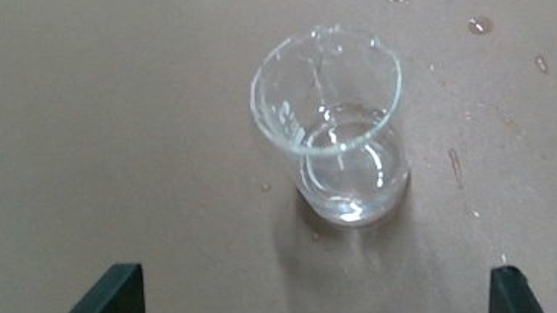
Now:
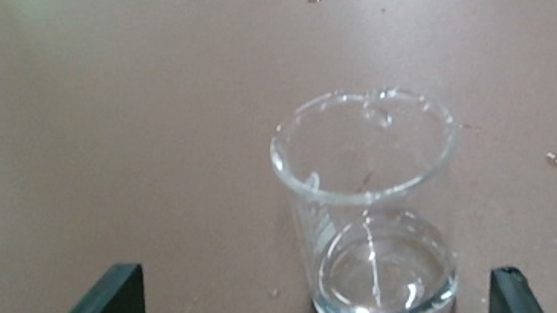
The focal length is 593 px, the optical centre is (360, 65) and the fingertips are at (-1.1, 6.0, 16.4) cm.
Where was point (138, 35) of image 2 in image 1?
out of view
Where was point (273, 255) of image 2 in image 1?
[256, 155]
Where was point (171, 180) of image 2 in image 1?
[141, 95]
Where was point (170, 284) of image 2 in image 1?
[175, 193]
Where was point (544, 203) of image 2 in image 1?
[469, 71]
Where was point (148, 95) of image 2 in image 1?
[83, 2]
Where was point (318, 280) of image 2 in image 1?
[300, 175]
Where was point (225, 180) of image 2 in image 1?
[192, 88]
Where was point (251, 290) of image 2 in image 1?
[245, 188]
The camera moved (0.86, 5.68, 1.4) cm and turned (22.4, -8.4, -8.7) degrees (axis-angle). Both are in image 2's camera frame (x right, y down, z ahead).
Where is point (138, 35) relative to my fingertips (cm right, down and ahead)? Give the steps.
In image 1: out of view, so can't triangulate
Estimated depth ≈ 37.5 cm
Right of the camera ≈ -14.2 cm
Down from the camera ≈ -1.9 cm
Offset = (right, down, depth) - fingertips = (-14.2, -1.9, 37.5) - (-1.1, 6.0, 16.4) = (-13.1, -7.9, 21.1) cm
Would closing now pinch that exact spot? no
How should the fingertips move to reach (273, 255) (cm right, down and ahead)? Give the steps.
In image 1: (256, 155)
Lens distortion: small
With the camera's turn undone = (256, 155) rotated by (-22.4, 8.4, 8.7) degrees = (303, 403)
Parallax in y = 403 - 255 = 148 px
Pixels from centre = 403 - 65 = 338 px
Depth = (focal length * move down - pixels from centre * move ahead) / parallax = (593 * 5.68 - 338 * 1.4) / 148 = (3368.24 - 473.2) / 148 = 2895.04 / 148 = 19.6 cm
Right of the camera = (x - centre x) * depth / focal length = (273 - 360) * 19.6 / 593 = -2.9 cm
Down from the camera = (y - centre y) * depth / focal length = (255 - 65) * 19.6 / 593 = 6.3 cm
Offset = (right, down, depth) - fingertips = (-2.9, 6.3, 19.6) - (-1.1, 6.0, 16.4) = (-1.8, 0.3, 3.2) cm
Would closing now pinch that exact spot? no
